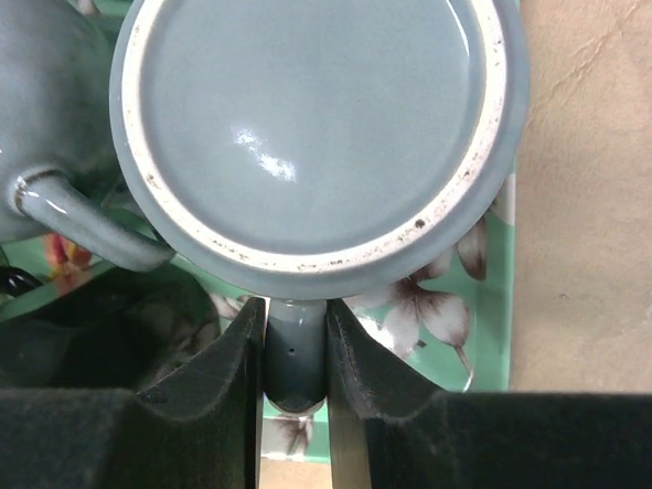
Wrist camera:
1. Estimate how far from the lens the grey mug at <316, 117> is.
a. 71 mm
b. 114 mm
b. 114 mm
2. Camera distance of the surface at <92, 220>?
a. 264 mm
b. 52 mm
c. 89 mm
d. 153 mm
d. 153 mm
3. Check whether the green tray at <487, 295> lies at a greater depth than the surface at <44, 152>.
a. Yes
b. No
a. Yes
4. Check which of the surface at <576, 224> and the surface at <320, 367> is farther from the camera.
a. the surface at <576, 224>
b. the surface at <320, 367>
a. the surface at <576, 224>
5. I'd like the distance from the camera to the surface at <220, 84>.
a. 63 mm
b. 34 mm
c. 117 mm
c. 117 mm
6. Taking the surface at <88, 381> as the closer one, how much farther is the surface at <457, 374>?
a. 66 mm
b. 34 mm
a. 66 mm
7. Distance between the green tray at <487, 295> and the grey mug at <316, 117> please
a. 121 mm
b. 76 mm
a. 121 mm
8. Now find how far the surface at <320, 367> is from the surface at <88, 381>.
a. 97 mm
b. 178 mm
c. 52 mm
a. 97 mm
